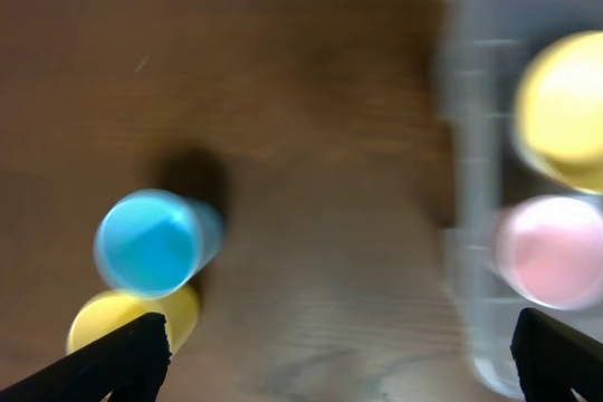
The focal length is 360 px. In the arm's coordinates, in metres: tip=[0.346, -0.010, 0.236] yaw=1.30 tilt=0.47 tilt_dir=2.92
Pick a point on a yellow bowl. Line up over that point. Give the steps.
Yellow bowl: pixel (602, 123)
Going straight down, the gripper lands at: (337, 240)
Error right in the picture ~ 0.226 m
Error up in the picture ~ 0.106 m
Picture right, in the arm's axes = (cos(yaw), sin(yaw)) = (cos(1.30), sin(1.30)) = (0.267, 0.964)
Picture up, in the arm's axes = (-sin(yaw), cos(yaw)) = (-0.964, 0.267)
Move = error right * picture right + error up * picture up = 0.226 * (0.267, 0.964) + 0.106 * (-0.964, 0.267) = (-0.042, 0.246) m
Goal = tip + move = (0.346, -0.010) + (-0.042, 0.246) = (0.304, 0.236) m
Distance to move = sqrt((-0.042)**2 + 0.246**2) = 0.250 m
Lined up already (within 0.02 m)? 0.250 >= 0.02, so no
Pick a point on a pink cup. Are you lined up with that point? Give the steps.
Pink cup: pixel (567, 264)
Going straight down, the gripper lands at: (337, 240)
Error right in the picture ~ 0.151 m
Error up in the picture ~ -0.004 m
Picture right, in the arm's axes = (cos(yaw), sin(yaw)) = (cos(1.30), sin(1.30)) = (0.267, 0.964)
Picture up, in the arm's axes = (-sin(yaw), cos(yaw)) = (-0.964, 0.267)
Move = error right * picture right + error up * picture up = 0.151 * (0.267, 0.964) + (-0.004) * (-0.964, 0.267) = (0.044, 0.144) m
Goal = tip + move = (0.346, -0.010) + (0.044, 0.144) = (0.390, 0.134) m
Distance to move = sqrt(0.044**2 + 0.144**2) = 0.151 m
Lined up (within 0.02 m)? 0.151 >= 0.02, so no
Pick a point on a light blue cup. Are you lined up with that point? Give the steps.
Light blue cup: pixel (160, 232)
Going straight down, the gripper lands at: (337, 240)
Error right in the picture ~ -0.155 m
Error up in the picture ~ 0.008 m
Picture right, in the arm's axes = (cos(yaw), sin(yaw)) = (cos(1.30), sin(1.30)) = (0.267, 0.964)
Picture up, in the arm's axes = (-sin(yaw), cos(yaw)) = (-0.964, 0.267)
Move = error right * picture right + error up * picture up = -0.155 * (0.267, 0.964) + 0.008 * (-0.964, 0.267) = (-0.049, -0.147) m
Goal = tip + move = (0.346, -0.010) + (-0.049, -0.147) = (0.297, -0.157) m
Distance to move = sqrt((-0.049)**2 + (-0.147)**2) = 0.155 m
Lined up (within 0.02 m)? 0.155 >= 0.02, so no
